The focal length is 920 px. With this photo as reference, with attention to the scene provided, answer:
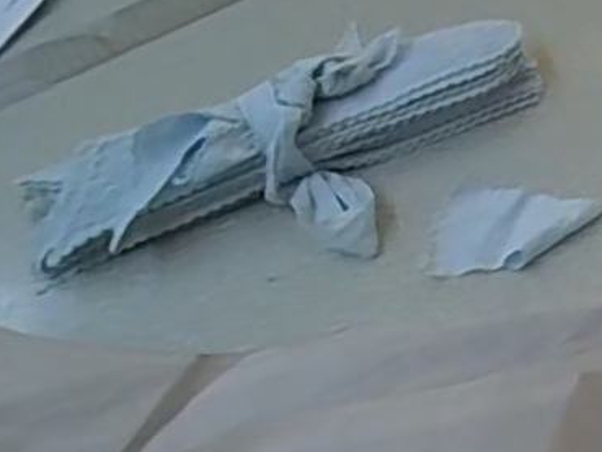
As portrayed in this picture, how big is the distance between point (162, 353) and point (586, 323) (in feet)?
0.789

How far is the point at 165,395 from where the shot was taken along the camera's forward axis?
20.95 inches

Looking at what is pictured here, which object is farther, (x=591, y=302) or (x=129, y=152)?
(x=129, y=152)

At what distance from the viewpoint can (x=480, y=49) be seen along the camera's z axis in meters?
0.630

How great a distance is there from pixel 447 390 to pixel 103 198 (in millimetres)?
246

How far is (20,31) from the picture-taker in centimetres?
77.0

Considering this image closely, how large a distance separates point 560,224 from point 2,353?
0.322 meters

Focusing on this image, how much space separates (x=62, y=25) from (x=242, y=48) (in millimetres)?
136

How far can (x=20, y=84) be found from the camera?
0.751 meters

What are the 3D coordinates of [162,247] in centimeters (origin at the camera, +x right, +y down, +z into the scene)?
(-8.3, 1.4, 62.1)

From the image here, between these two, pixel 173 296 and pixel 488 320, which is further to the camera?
pixel 173 296

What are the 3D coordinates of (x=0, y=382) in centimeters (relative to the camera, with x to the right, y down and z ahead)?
(-15.2, 8.3, 53.4)

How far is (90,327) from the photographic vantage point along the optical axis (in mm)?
595

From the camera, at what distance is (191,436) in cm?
51.1

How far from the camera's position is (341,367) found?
0.525 meters

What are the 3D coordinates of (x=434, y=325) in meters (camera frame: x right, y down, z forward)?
(0.079, 0.058, 0.533)

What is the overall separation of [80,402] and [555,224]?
0.287 m

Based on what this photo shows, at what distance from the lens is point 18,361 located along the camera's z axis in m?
0.542

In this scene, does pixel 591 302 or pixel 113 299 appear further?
pixel 113 299

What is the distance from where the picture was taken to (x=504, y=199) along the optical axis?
58.3cm

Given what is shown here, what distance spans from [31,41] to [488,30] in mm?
355
